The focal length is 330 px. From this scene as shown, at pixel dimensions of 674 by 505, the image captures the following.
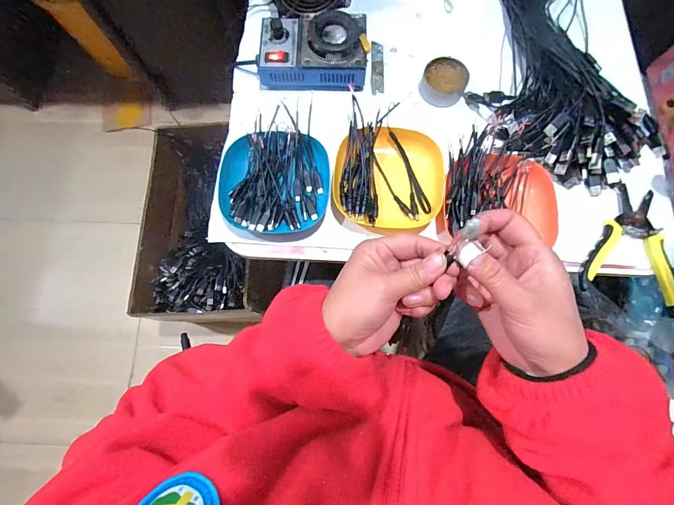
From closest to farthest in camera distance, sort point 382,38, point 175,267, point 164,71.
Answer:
point 382,38
point 175,267
point 164,71

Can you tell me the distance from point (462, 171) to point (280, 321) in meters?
0.300

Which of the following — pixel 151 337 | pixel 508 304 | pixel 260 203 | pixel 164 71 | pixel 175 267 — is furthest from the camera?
pixel 164 71

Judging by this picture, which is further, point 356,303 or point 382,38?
point 382,38

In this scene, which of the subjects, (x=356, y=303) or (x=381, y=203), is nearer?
(x=356, y=303)

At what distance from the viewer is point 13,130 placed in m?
1.062

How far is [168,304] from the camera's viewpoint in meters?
0.703

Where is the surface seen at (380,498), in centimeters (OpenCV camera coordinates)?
(2.7, 15.6, 21.2)

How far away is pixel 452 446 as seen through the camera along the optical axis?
0.903 feet

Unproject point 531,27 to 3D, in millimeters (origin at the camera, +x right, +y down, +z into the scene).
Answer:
(279, -322, 479)

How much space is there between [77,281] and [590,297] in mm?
1358

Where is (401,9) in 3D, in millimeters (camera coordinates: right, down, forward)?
(103, -388, 534)

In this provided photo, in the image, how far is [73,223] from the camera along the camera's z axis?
101.1 cm

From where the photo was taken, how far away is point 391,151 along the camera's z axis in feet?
1.495

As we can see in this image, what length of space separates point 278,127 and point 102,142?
2.905 feet

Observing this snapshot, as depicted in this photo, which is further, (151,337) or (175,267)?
(151,337)

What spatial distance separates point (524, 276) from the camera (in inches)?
9.86

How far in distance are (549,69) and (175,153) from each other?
0.761m

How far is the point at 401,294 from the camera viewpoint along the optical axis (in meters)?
0.264

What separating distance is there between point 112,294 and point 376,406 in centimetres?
102.3

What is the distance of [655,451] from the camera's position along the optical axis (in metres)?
0.229

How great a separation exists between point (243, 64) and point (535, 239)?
461mm

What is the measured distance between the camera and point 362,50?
45.4cm
